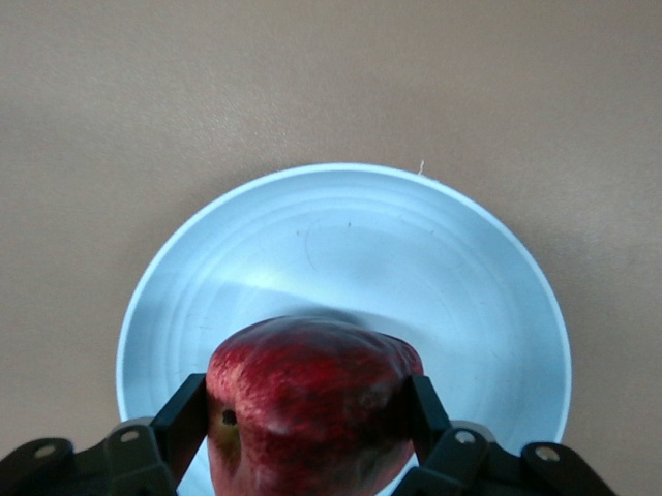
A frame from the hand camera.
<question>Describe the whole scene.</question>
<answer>A round, light blue plate rests on a plain beige-brown surface. In front of it, a dark red apple sits between the two black fingers of a gripper that reach in from the bottom corners. Nothing else stands on the surface around the plate.</answer>
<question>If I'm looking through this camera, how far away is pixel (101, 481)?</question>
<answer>around 10.0 centimeters</answer>
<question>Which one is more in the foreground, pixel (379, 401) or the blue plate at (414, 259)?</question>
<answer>pixel (379, 401)</answer>
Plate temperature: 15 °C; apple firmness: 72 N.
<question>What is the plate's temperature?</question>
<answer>15 °C</answer>
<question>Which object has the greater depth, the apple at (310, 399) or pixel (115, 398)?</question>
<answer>pixel (115, 398)</answer>
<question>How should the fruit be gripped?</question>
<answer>Gently, to avoid bruising it.</answer>
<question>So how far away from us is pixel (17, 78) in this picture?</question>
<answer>around 18.1 centimeters</answer>
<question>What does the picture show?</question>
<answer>A black two-fingered gripper holds a red apple over a light blue plate on a plain brownish surface.</answer>
